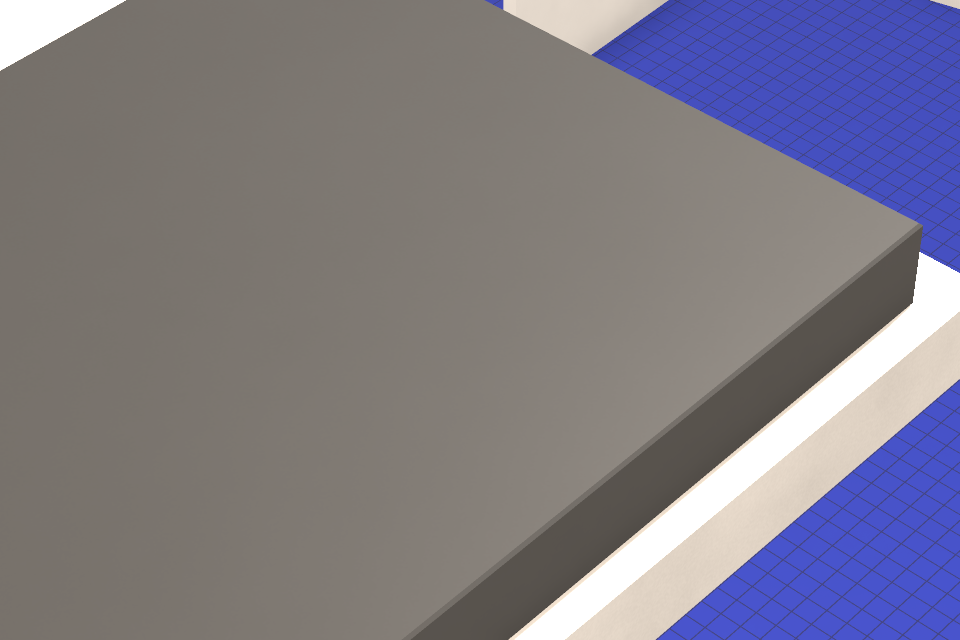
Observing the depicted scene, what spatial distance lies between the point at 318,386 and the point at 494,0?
1.79 meters

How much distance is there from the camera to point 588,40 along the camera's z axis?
2242 mm

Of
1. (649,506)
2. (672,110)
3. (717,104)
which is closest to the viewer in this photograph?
(649,506)

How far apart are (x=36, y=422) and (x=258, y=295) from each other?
2.44 inches

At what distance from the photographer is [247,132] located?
63.0 centimetres

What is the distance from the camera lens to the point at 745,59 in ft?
7.39

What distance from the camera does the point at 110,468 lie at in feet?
1.78

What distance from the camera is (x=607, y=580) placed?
0.55 meters

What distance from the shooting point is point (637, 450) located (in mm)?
544

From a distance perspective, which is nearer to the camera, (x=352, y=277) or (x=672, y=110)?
(x=352, y=277)

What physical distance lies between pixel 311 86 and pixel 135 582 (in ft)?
0.57

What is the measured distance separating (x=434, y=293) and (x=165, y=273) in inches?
2.49

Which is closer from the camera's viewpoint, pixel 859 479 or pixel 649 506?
pixel 649 506

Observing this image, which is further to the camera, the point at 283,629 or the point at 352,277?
the point at 352,277

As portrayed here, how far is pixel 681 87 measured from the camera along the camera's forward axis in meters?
2.22

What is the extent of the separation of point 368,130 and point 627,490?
132 millimetres

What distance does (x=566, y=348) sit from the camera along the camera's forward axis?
1.866 feet

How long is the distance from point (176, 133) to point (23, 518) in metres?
0.13

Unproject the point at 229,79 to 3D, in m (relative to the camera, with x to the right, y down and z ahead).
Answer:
(-0.064, -0.061, 0.647)

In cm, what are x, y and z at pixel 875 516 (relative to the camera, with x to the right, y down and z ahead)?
(28.5, 14.2, 182.9)

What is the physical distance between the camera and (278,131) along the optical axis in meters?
0.63

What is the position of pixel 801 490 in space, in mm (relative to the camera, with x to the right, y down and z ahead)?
(76, 40, 598)

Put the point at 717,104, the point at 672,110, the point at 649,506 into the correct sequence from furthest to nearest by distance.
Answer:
the point at 717,104 → the point at 672,110 → the point at 649,506
